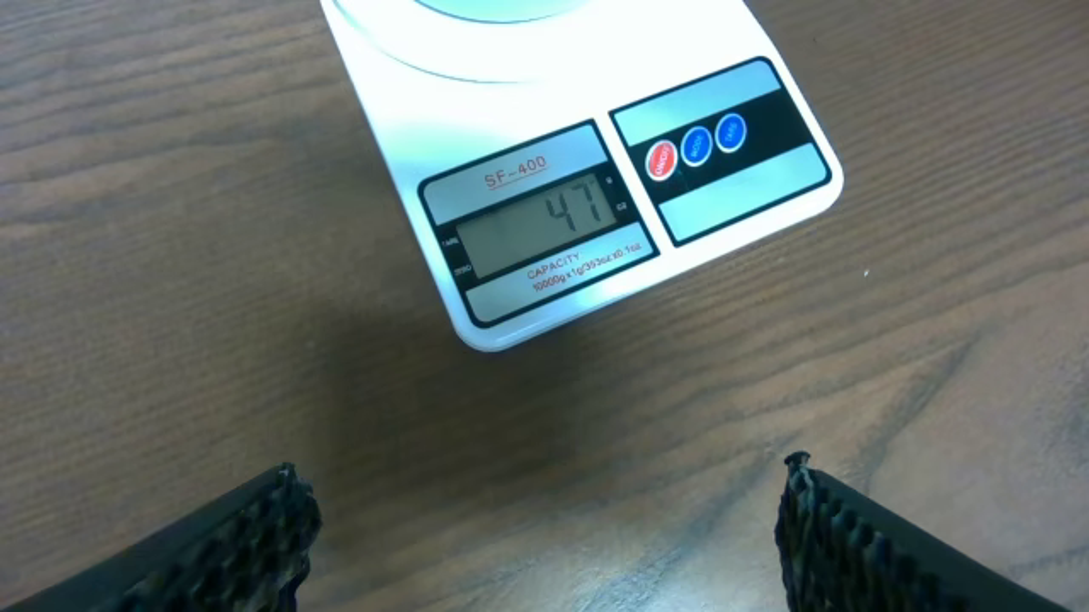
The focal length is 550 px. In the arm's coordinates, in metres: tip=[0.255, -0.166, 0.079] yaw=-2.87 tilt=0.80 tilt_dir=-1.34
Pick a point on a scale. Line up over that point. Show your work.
Scale: pixel (603, 143)
Where the gripper would land: (532, 502)
Offset right in the image ≈ 0.022 m
Offset up in the image ≈ 0.120 m
Image right, in the arm's axes = (cos(yaw), sin(yaw)) = (cos(-2.87), sin(-2.87)) = (-0.963, -0.268)
Image up, in the arm's axes = (-sin(yaw), cos(yaw)) = (0.268, -0.963)
Move = offset right × image right + offset up × image up = 0.022 × (-0.963, -0.268) + 0.120 × (0.268, -0.963) = (0.011, -0.121) m
Goal = tip + move = (0.255, -0.166) + (0.011, -0.121) = (0.266, -0.287) m
Distance to move = √(0.011² + (-0.121)²) = 0.121 m
Lined up to begin with (within 0.02 m)? 0.121 ≥ 0.02, so no
